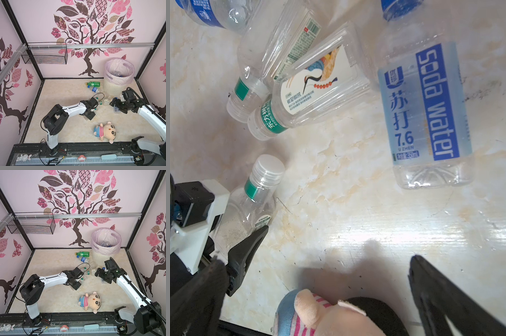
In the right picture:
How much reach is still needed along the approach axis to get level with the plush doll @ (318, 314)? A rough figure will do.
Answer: around 0.06 meters
